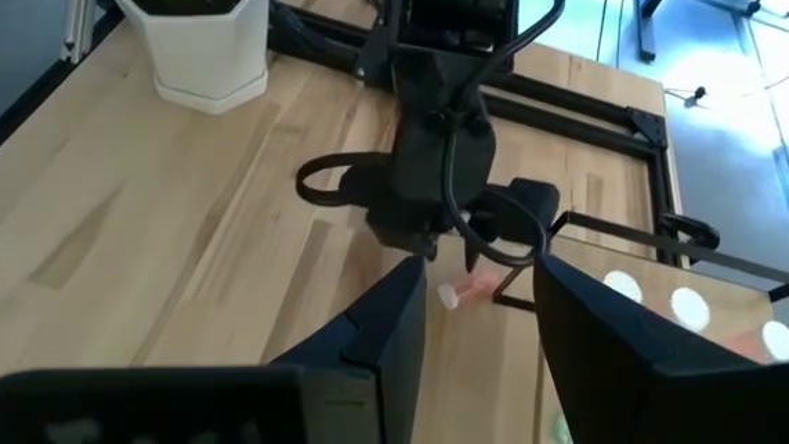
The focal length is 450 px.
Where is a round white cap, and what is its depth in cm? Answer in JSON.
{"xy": [691, 311], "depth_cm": 27.8}
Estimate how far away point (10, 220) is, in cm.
40.8
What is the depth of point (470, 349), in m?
0.45
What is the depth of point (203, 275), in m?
0.42
